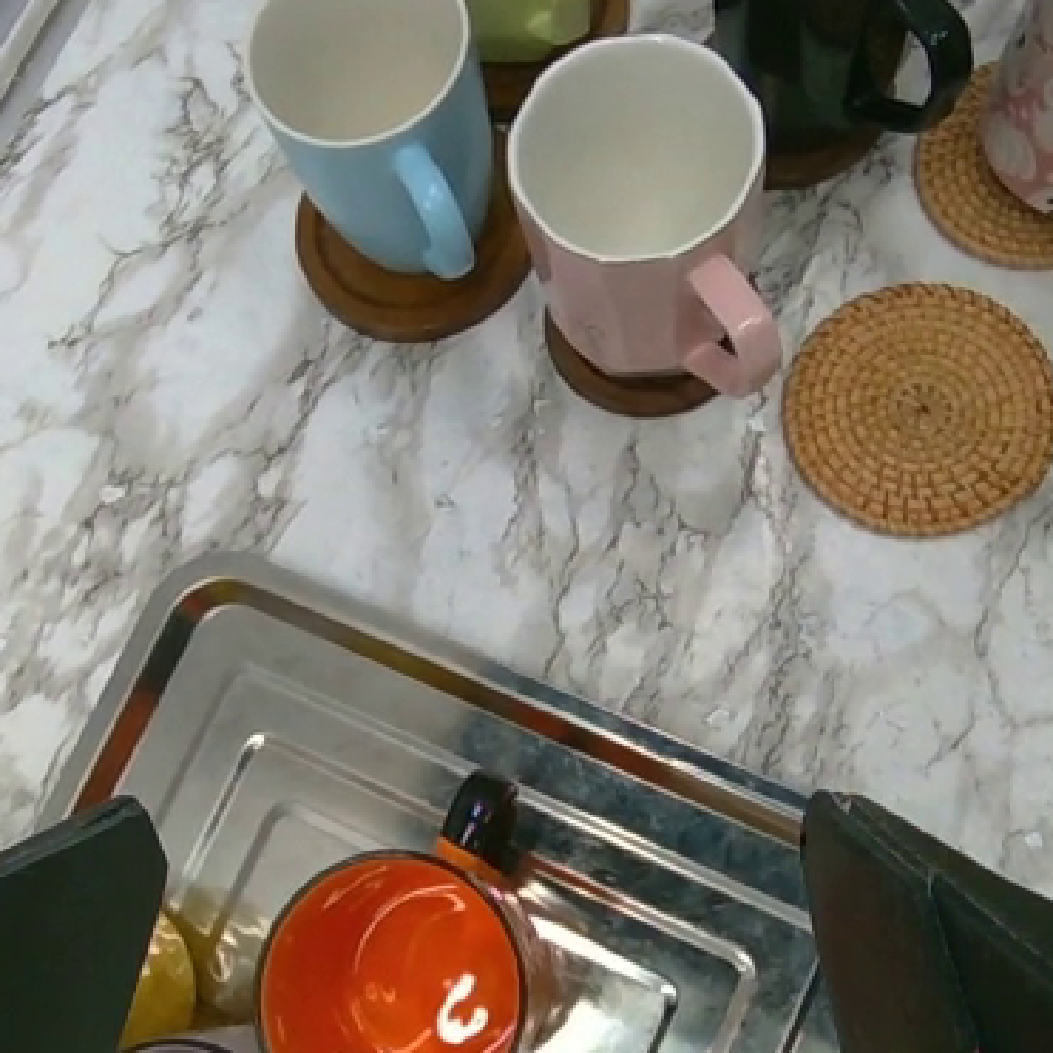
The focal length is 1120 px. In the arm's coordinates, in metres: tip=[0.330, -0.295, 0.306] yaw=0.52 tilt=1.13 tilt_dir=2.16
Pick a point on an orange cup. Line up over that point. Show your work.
Orange cup: at (404, 980)
Spot straight below the gripper: (629, 913)
Error right in the image ≈ -0.078 m
Error up in the image ≈ -0.024 m
Image right, in the arm's axes = (cos(yaw), sin(yaw)) = (cos(0.52), sin(0.52)) = (0.868, 0.497)
Image up, in the arm's axes = (-sin(yaw), cos(yaw)) = (-0.497, 0.868)
Move = error right × image right + error up × image up = -0.078 × (0.868, 0.497) + (-0.024) × (-0.497, 0.868) = (-0.056, -0.060) m
Goal = tip + move = (0.330, -0.295) + (-0.056, -0.060) = (0.274, -0.355) m
Length of the move = √((-0.056)² + (-0.060)²) = 0.082 m
Lined up before the move (within 0.02 m)? 0.082 ≥ 0.02, so no
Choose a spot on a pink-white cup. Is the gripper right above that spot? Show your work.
Pink-white cup: at (640, 149)
Spot straight below the gripper: (629, 913)
Error right in the image ≈ 0.019 m
Error up in the image ≈ 0.255 m
Image right, in the arm's axes = (cos(yaw), sin(yaw)) = (cos(0.52), sin(0.52)) = (0.868, 0.497)
Image up, in the arm's axes = (-sin(yaw), cos(yaw)) = (-0.497, 0.868)
Move = error right × image right + error up × image up = 0.019 × (0.868, 0.497) + 0.255 × (-0.497, 0.868) = (-0.110, 0.231) m
Goal = tip + move = (0.330, -0.295) + (-0.110, 0.231) = (0.220, -0.064) m
Length of the move = √((-0.110)² + 0.231²) = 0.256 m
Lined up (within 0.02 m)? 0.256 ≥ 0.02, so no
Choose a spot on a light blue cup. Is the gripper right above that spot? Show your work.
Light blue cup: at (361, 72)
Spot straight below the gripper: (629, 913)
Error right in the image ≈ -0.087 m
Error up in the image ≈ 0.316 m
Image right, in the arm's axes = (cos(yaw), sin(yaw)) = (cos(0.52), sin(0.52)) = (0.868, 0.497)
Image up, in the arm's axes = (-sin(yaw), cos(yaw)) = (-0.497, 0.868)
Move = error right × image right + error up × image up = -0.087 × (0.868, 0.497) + 0.316 × (-0.497, 0.868) = (-0.233, 0.231) m
Goal = tip + move = (0.330, -0.295) + (-0.233, 0.231) = (0.097, -0.064) m
Length of the move = √((-0.233)² + 0.231²) = 0.328 m
Lined up (within 0.02 m)? 0.328 ≥ 0.02, so no
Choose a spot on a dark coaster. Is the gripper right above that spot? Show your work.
Dark coaster: at (665, 395)
Spot straight below the gripper: (629, 913)
Error right in the image ≈ 0.022 m
Error up in the image ≈ 0.206 m
Image right, in the arm's axes = (cos(yaw), sin(yaw)) = (cos(0.52), sin(0.52)) = (0.868, 0.497)
Image up, in the arm's axes = (-sin(yaw), cos(yaw)) = (-0.497, 0.868)
Move = error right × image right + error up × image up = 0.022 × (0.868, 0.497) + 0.206 × (-0.497, 0.868) = (-0.083, 0.190) m
Goal = tip + move = (0.330, -0.295) + (-0.083, 0.190) = (0.247, -0.105) m
Length of the move = √((-0.083)² + 0.190²) = 0.207 m
Lined up (within 0.02 m)? 0.207 ≥ 0.02, so no
